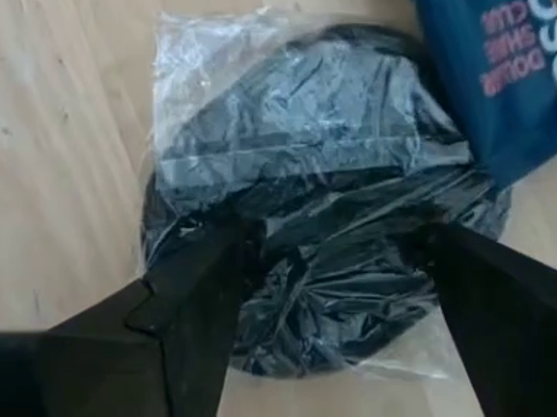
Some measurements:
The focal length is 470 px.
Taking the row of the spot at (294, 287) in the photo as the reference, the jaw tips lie above it.
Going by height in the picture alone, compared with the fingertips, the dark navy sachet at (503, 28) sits higher.
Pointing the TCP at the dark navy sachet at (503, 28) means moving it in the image up.
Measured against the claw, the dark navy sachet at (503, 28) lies right.
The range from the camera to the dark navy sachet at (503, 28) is 4 inches.
